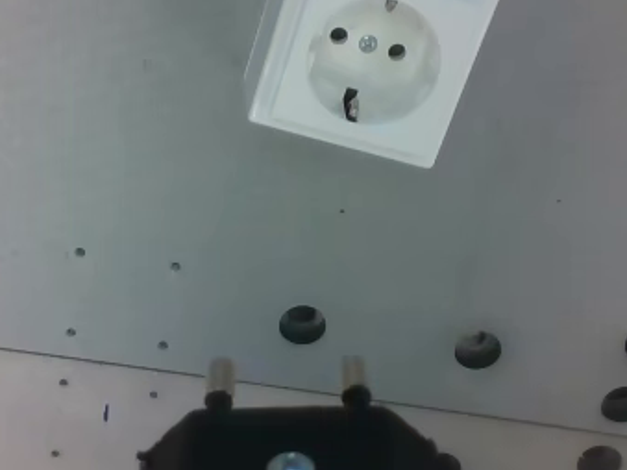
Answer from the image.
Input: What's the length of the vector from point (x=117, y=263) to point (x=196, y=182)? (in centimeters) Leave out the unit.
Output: 4.6
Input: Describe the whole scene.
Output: A white, square power socket with a round recess sits on a flat grey surface near the top of the view. The surface has several small holes and some larger dark round ones, and a seam runs across its lower part. Part of a dark gripper with two pale-tipped fingers shows at the bottom edge.
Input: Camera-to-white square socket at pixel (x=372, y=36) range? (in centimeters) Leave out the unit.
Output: 34.6
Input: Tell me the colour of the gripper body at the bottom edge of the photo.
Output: The gripper body is black.
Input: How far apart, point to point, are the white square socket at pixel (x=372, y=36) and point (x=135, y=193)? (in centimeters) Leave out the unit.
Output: 11.2
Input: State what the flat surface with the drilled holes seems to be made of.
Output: Grey metal
